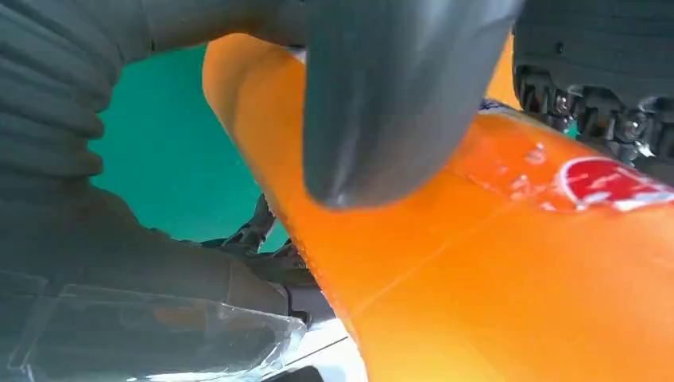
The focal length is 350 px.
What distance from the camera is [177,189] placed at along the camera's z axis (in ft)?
1.147

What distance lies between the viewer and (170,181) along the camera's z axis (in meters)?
0.341

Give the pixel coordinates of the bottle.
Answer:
(493, 278)

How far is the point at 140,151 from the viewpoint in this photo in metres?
0.307

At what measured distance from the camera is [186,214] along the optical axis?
37.6 cm

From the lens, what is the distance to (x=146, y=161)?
1.037 ft
